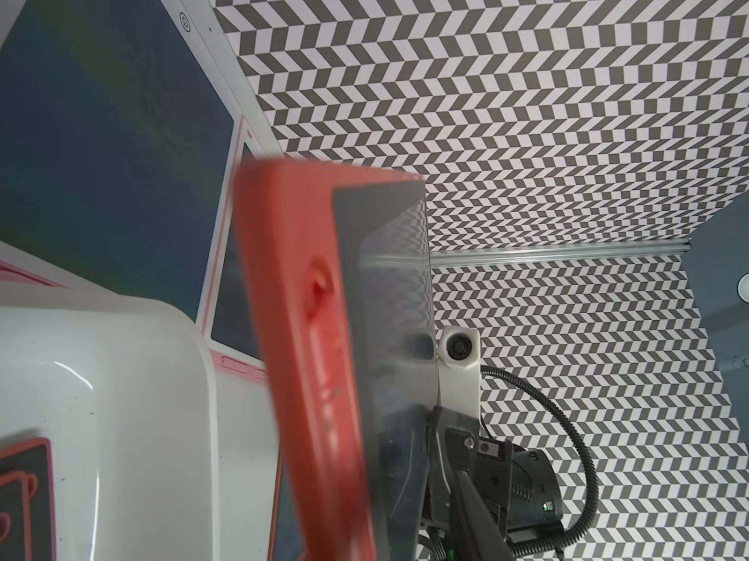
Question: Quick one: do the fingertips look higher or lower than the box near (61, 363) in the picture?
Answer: lower

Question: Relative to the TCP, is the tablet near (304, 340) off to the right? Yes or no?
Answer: no

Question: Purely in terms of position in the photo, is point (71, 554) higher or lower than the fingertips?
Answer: lower

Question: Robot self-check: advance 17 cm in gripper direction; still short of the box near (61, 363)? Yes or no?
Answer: no

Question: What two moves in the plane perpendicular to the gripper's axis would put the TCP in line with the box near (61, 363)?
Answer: left 18.7 cm, down 2.6 cm

